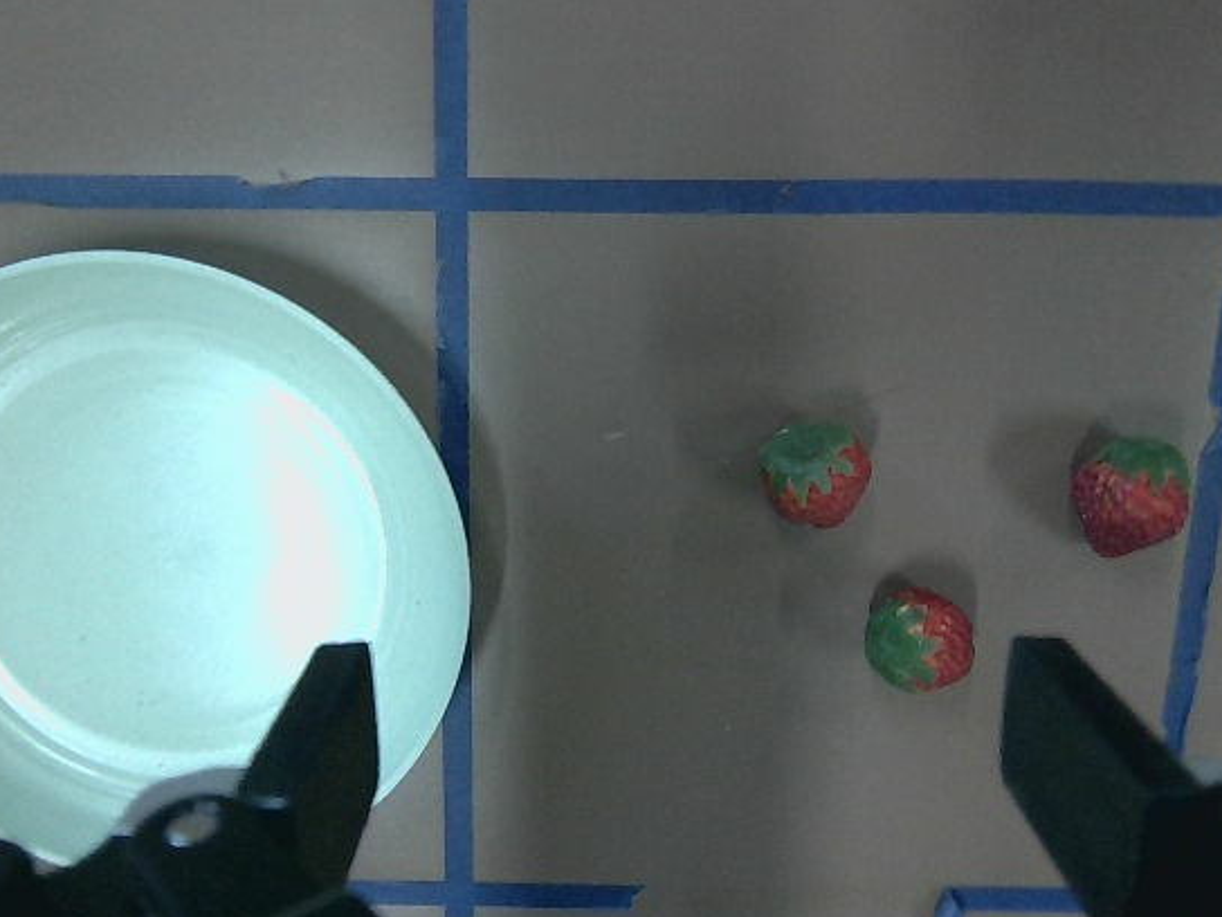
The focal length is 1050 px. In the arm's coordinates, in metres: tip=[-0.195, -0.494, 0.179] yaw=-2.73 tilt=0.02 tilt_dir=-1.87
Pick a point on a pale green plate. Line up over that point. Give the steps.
Pale green plate: pixel (156, 486)
Spot straight below the gripper: (654, 441)
Offset right in the image ~ -0.152 m
Offset up in the image ~ -0.009 m
Image right, in the arm's axes = (cos(yaw), sin(yaw)) = (cos(-2.73), sin(-2.73)) = (-0.916, -0.400)
Image up, in the arm's axes = (-sin(yaw), cos(yaw)) = (0.400, -0.916)
Move = offset right * image right + offset up * image up = -0.152 * (-0.916, -0.400) + (-0.009) * (0.400, -0.916) = (0.136, 0.069) m
Goal = tip + move = (-0.195, -0.494) + (0.136, 0.069) = (-0.059, -0.425) m
Distance to move = sqrt(0.136**2 + 0.069**2) = 0.153 m
Lined up already (within 0.02 m)? 0.153 >= 0.02, so no
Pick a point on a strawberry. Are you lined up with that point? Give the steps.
Strawberry: pixel (1128, 491)
Spot straight below the gripper: (654, 441)
Offset right in the image ~ 0.135 m
Offset up in the image ~ -0.012 m
Image right, in the arm's axes = (cos(yaw), sin(yaw)) = (cos(-2.73), sin(-2.73)) = (-0.916, -0.400)
Image up, in the arm's axes = (-sin(yaw), cos(yaw)) = (0.400, -0.916)
Move = offset right * image right + offset up * image up = 0.135 * (-0.916, -0.400) + (-0.012) * (0.400, -0.916) = (-0.128, -0.043) m
Goal = tip + move = (-0.195, -0.494) + (-0.128, -0.043) = (-0.323, -0.537) m
Distance to move = sqrt((-0.128)**2 + (-0.043)**2) = 0.135 m
Lined up (within 0.02 m)? 0.135 >= 0.02, so no
